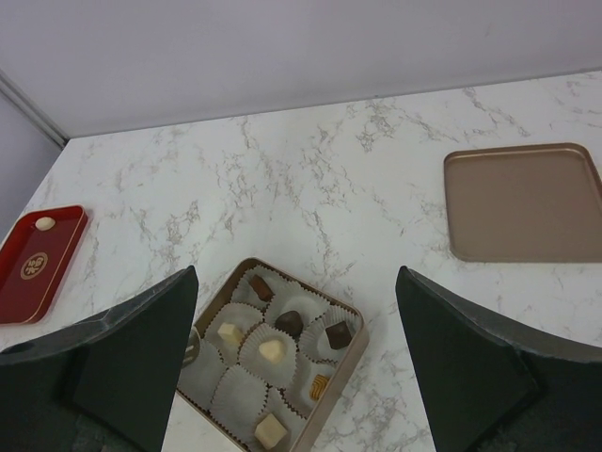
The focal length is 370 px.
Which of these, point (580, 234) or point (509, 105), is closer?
point (580, 234)

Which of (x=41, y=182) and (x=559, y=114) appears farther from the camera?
(x=41, y=182)

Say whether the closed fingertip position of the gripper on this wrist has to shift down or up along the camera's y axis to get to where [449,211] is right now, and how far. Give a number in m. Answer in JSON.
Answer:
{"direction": "up", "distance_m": 0.042}

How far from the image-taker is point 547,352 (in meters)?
0.07

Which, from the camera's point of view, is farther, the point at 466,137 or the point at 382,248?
the point at 466,137

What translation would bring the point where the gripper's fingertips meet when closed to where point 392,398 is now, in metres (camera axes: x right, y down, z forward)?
(0.105, 0.168, 0.252)

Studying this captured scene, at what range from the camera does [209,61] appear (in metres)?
0.70

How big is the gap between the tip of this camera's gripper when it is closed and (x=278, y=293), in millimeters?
347

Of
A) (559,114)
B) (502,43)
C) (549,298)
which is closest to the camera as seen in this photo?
(549,298)

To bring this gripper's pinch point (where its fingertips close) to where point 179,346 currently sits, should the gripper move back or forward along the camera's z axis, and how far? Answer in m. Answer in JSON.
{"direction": "back", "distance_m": 0.021}

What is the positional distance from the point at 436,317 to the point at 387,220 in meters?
0.43

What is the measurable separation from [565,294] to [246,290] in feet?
1.27

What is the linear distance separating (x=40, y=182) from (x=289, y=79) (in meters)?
0.66

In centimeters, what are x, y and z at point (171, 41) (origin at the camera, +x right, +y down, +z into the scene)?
(-23.6, -34.2, 67.5)

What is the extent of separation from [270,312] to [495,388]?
0.41 m

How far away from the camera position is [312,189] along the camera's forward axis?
601 millimetres

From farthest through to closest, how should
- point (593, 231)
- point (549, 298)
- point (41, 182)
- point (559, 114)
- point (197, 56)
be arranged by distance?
point (41, 182) > point (197, 56) > point (559, 114) > point (593, 231) > point (549, 298)

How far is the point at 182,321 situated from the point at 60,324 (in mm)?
577

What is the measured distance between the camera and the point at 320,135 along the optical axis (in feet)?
2.20

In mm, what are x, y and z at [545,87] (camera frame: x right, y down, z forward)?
(403, -229, 596)

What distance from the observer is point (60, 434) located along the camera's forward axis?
6.7cm

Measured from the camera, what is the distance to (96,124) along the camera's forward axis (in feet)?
2.89

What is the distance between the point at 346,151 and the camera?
2.069 feet

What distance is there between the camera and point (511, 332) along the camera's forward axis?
82 millimetres

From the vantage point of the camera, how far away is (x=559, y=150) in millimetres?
519

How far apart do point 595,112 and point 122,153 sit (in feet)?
2.86

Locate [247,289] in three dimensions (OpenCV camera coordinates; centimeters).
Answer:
(-7.1, 8.7, 51.0)
